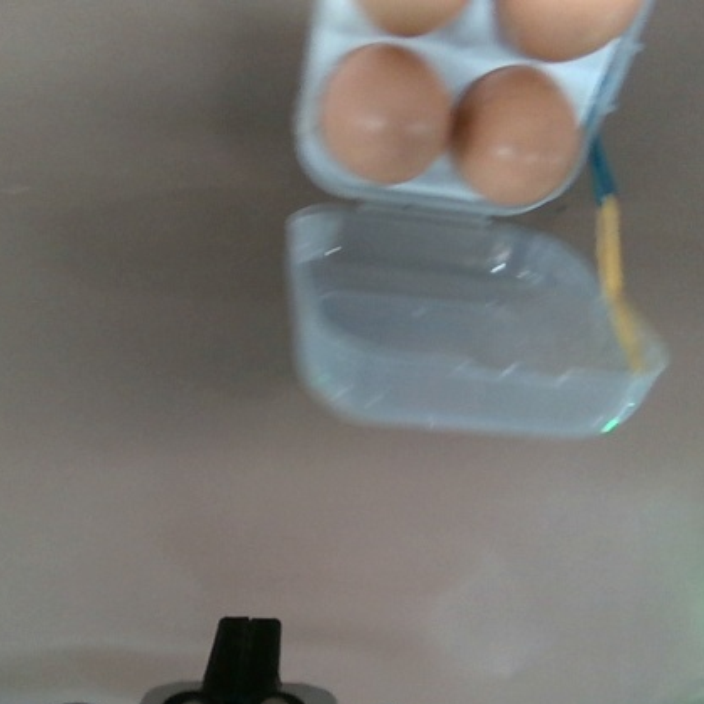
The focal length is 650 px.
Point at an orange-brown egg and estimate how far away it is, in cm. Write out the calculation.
Pixel: (546, 29)
Edges: (503, 31), (624, 31)
Span in the image = 624 - 503 = 121 px
True span ≈ 3.4 cm
Distance = focal length × true span / span in the image = 650 × 3.4 / 121 = 18.3 cm
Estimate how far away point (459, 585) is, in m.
0.461
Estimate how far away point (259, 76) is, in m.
0.239
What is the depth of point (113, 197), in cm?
26.5
